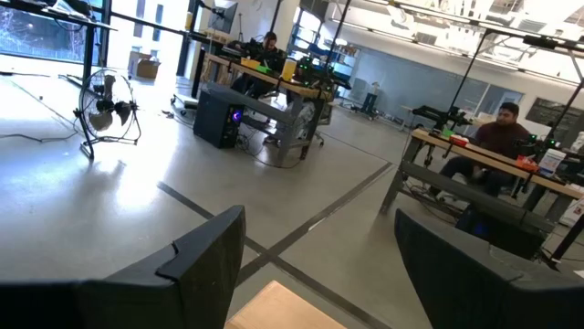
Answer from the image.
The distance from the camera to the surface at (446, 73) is 3.788 metres.
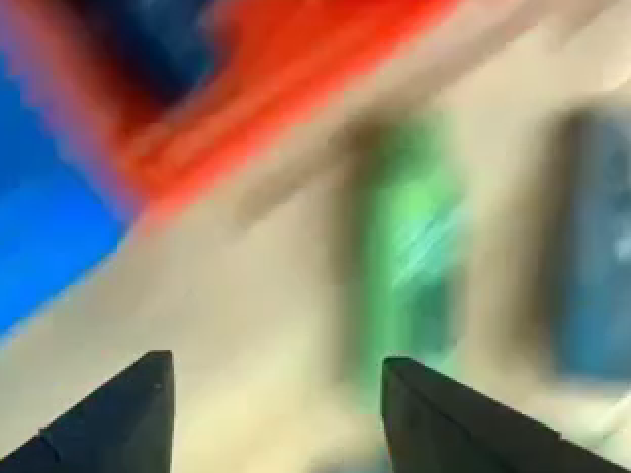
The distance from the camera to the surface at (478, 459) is 0.077 metres.
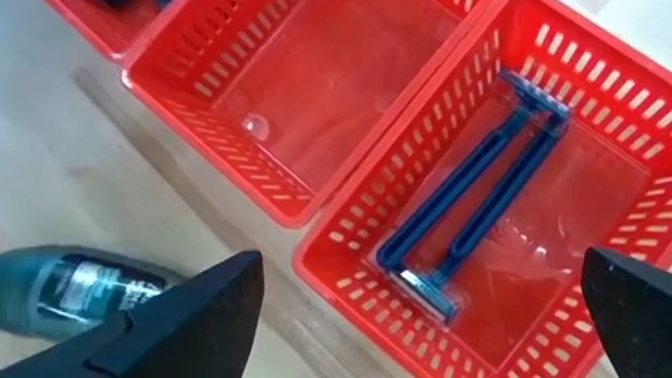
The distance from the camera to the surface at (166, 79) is 0.247 metres.
